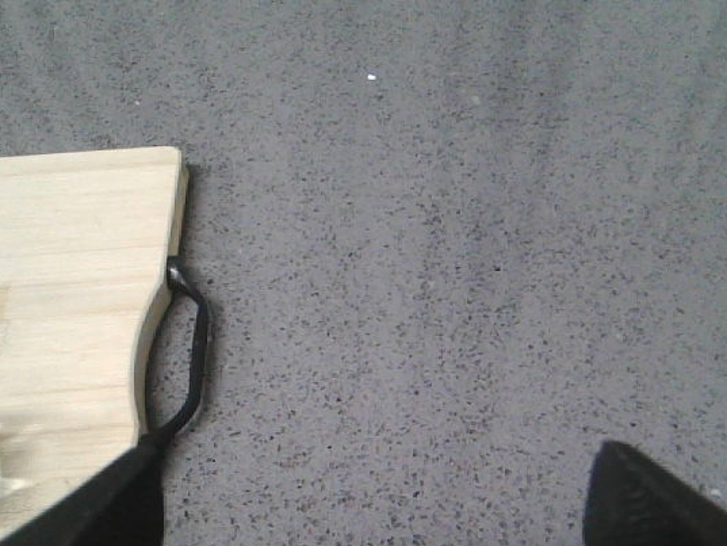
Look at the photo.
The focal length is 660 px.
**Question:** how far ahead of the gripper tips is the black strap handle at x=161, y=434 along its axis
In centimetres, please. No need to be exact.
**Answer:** 14cm along the approach axis.

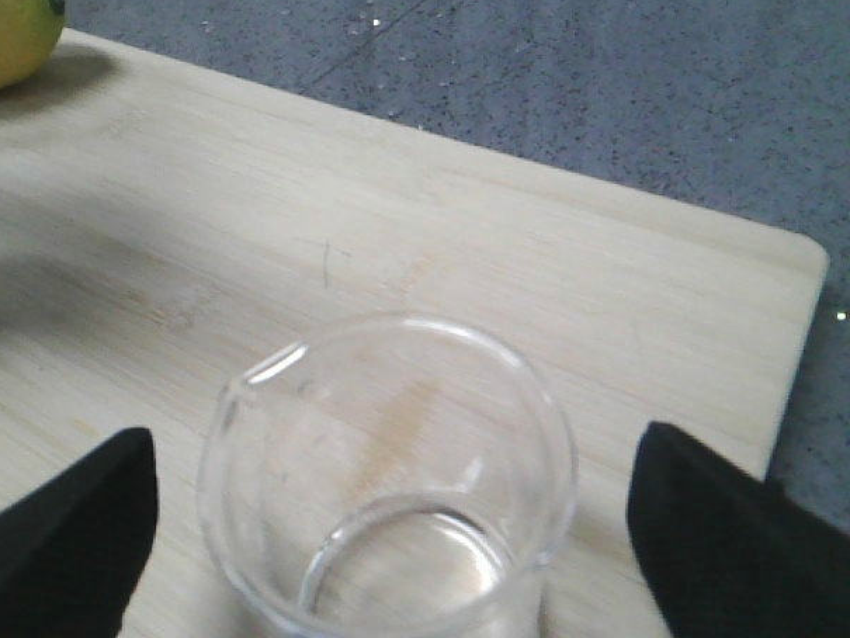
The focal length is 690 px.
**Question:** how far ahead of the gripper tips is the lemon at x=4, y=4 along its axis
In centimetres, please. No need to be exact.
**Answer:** 18cm along the approach axis.

